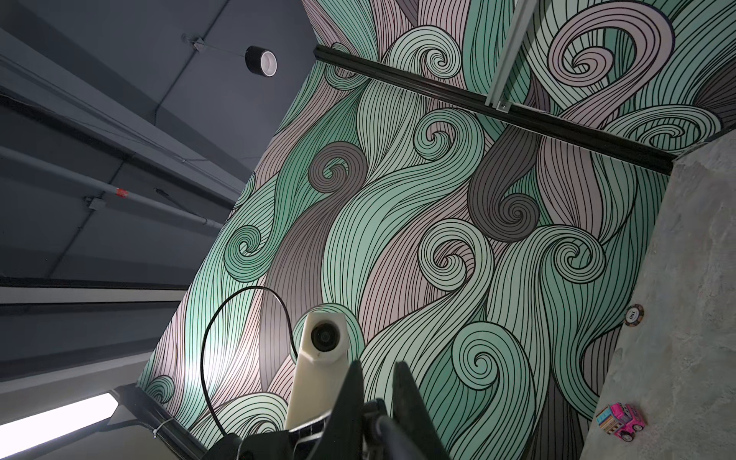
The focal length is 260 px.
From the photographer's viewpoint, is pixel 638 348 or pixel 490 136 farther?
pixel 490 136

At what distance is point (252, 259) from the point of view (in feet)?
2.32

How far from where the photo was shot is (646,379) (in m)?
0.39

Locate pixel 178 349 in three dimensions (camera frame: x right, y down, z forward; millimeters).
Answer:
(-523, 302, 686)

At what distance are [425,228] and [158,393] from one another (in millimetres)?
793

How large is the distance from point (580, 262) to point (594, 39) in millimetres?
389

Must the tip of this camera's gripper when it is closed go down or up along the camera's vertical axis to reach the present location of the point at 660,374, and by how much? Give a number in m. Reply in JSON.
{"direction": "down", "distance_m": 0.148}

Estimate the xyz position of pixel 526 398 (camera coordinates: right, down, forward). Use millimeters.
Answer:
(301, 315, 512)

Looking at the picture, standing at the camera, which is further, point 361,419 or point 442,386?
point 442,386

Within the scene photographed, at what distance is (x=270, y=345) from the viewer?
0.64 meters

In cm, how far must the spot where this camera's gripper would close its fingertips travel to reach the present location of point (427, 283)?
52.4

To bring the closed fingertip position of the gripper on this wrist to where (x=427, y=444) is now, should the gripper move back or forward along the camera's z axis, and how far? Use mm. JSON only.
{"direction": "back", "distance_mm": 33}

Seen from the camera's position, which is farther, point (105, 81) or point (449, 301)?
point (105, 81)

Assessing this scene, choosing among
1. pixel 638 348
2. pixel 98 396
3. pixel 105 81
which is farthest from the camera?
pixel 105 81

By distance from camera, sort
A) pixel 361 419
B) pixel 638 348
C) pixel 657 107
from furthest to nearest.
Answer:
pixel 657 107, pixel 638 348, pixel 361 419

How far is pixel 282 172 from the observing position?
0.76 meters

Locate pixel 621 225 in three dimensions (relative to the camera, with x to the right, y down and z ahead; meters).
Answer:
(0.524, -0.003, 0.549)

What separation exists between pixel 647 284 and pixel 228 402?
908 mm

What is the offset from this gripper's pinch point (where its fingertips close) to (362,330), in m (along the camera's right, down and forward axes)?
(-0.029, 0.174, 0.509)

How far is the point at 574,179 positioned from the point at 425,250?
1.203 feet

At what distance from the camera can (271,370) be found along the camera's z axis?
2.049 ft

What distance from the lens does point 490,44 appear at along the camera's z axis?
1.763 ft

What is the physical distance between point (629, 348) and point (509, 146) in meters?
0.44

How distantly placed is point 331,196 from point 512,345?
0.54 meters

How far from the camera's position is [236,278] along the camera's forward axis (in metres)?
0.70

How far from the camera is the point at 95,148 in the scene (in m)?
1.83

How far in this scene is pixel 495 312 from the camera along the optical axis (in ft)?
1.83
